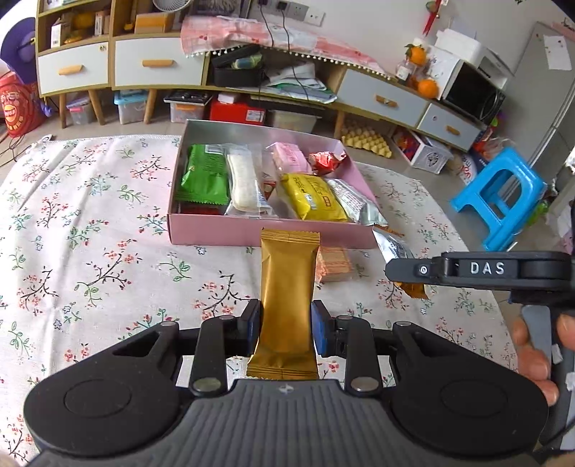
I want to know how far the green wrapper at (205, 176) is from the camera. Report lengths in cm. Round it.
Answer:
26 centimeters
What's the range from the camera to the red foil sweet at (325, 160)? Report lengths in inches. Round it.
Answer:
15 inches
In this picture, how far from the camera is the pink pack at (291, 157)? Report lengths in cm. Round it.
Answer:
34 centimeters
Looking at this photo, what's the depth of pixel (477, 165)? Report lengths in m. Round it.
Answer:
1.27 meters
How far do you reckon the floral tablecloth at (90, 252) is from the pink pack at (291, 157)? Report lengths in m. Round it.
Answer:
0.27 meters
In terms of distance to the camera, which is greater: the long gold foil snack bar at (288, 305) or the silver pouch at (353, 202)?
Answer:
The silver pouch
